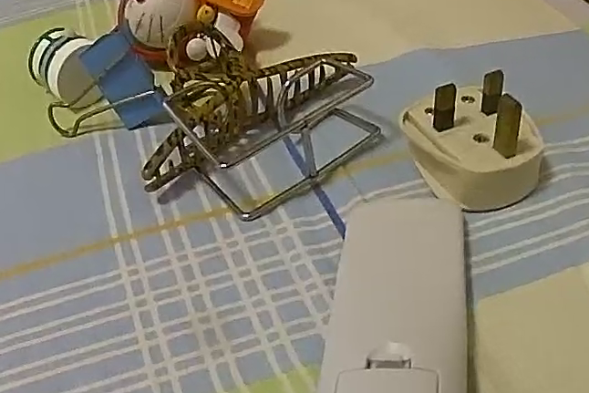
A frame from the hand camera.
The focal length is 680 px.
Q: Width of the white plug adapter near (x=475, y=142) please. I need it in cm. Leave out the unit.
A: 4.4
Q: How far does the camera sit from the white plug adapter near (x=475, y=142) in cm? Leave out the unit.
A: 23.8
